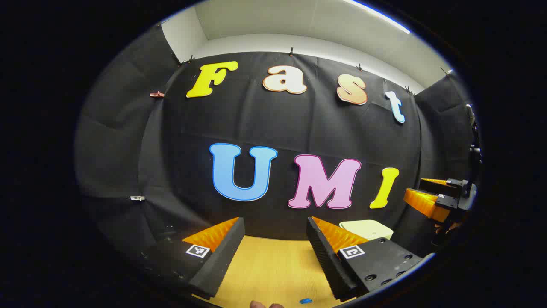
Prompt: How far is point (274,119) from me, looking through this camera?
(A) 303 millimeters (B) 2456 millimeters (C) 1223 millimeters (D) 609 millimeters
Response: (D)

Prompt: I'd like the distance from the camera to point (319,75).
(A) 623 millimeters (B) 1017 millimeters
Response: (A)

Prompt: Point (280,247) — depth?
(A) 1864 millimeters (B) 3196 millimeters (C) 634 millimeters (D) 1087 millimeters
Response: (C)

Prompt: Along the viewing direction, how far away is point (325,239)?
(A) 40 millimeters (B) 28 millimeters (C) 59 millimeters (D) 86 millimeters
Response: (D)

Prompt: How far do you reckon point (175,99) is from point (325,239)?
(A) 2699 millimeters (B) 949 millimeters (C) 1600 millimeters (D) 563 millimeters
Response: (B)

